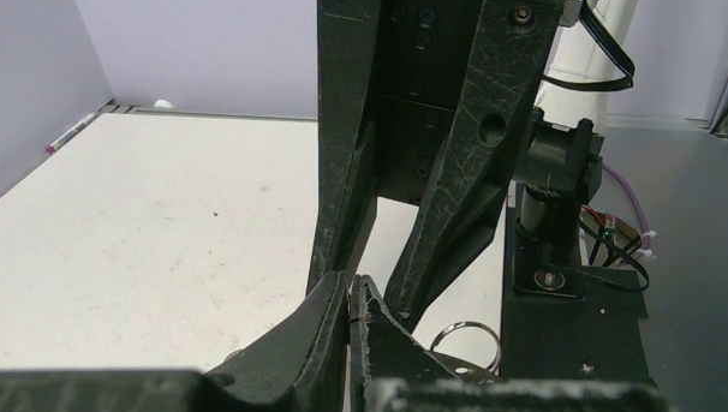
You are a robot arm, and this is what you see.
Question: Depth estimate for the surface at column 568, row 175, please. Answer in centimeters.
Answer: 48.3 cm

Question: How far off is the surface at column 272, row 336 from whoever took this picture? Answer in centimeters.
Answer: 9.6 cm

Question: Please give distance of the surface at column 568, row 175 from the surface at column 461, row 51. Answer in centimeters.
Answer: 35.0 cm

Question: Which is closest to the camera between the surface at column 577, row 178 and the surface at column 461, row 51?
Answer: the surface at column 461, row 51

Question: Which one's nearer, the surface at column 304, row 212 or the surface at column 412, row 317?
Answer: the surface at column 412, row 317

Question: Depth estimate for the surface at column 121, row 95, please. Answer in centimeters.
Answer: 100.4 cm

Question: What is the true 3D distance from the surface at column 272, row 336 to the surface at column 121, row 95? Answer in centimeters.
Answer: 103.9 cm

